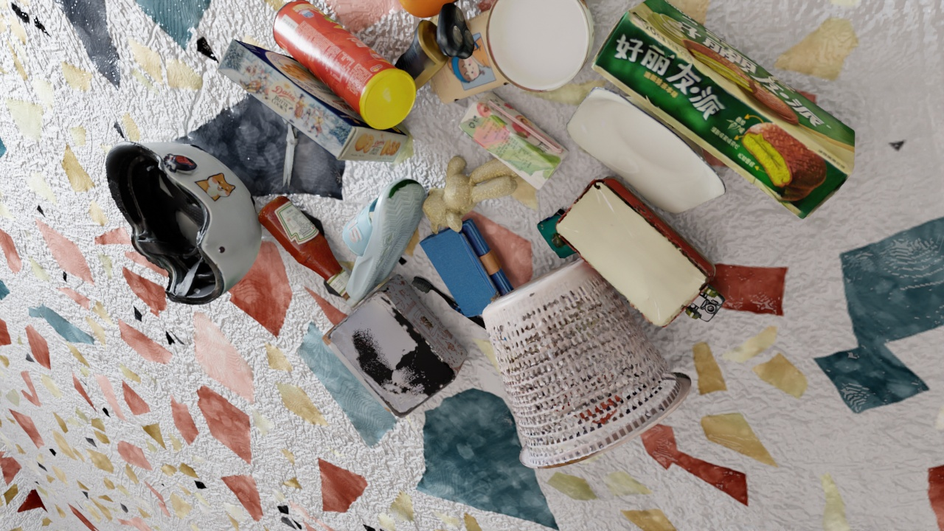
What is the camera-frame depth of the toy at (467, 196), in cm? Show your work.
Opposite edges: (431, 230), (514, 172)
Actual size across the line of sight ≈ 12.8 cm
Apparent size = √((514 - 431)² + (230 - 172)²) = 101 px
Focal length ≈ 680 px
Depth = focal length · actual size / apparent size = 680 · 12.8 / 101 = 86.2 cm
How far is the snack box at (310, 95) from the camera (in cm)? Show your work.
Opposite edges: (226, 50), (396, 158)
Actual size across the line of sight ≈ 24.7 cm
Apparent size = √((396 - 226)² + (158 - 50)²) = 201 px
Depth = focal length · actual size / apparent size = 680 · 24.7 / 201 = 83.6 cm
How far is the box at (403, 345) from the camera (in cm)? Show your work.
Opposite edges: (358, 303), (438, 392)
Actual size across the line of sight ≈ 18.8 cm
Apparent size = √((438 - 358)² + (392 - 303)²) = 120 px
Depth = focal length · actual size / apparent size = 680 · 18.8 / 120 = 106.5 cm
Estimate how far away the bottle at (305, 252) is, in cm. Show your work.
Opposite edges: (261, 209), (348, 297)
Actual size across the line of sight ≈ 19.4 cm
Apparent size = √((348 - 261)² + (297 - 209)²) = 124 px
Depth = focal length · actual size / apparent size = 680 · 19.4 / 124 = 106.4 cm
